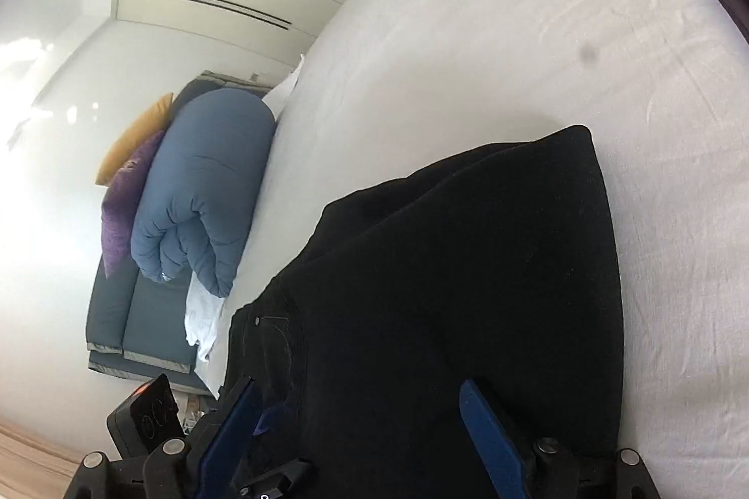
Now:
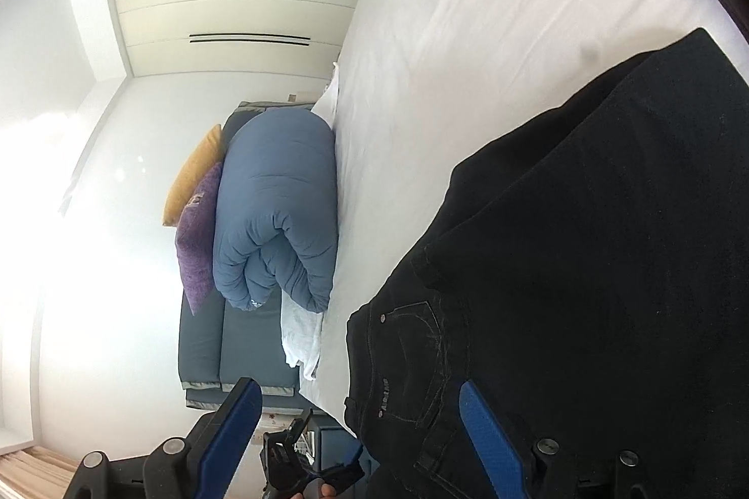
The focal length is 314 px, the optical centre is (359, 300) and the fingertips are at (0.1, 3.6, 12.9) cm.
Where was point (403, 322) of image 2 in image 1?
[267, 332]
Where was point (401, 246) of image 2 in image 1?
[284, 256]
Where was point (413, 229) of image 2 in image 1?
[296, 244]
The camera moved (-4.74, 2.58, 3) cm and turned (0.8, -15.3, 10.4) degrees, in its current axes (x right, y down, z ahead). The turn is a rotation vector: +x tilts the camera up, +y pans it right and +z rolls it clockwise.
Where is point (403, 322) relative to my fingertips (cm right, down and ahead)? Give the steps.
In image 1: (267, 332)
Lens distortion: too large to triangulate
Estimated depth ~ 26.4 cm
Right of the camera = (x - centre x) * depth / focal length = (403 - 359) * 26.4 / 314 = 3.7 cm
Down from the camera = (y - centre y) * depth / focal length = (322 - 300) * 26.4 / 314 = 1.8 cm
From the fingertips = (right, down, depth) - fingertips = (3.7, 1.8, 26.4) - (0.1, 3.6, 12.9) = (3.6, -1.8, 13.5) cm
Would the fingertips close on that exact spot? no
